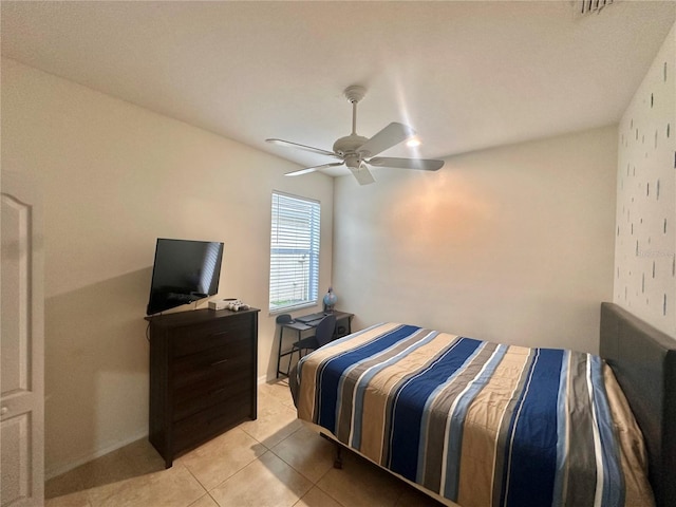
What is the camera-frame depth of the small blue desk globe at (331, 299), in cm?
375.0
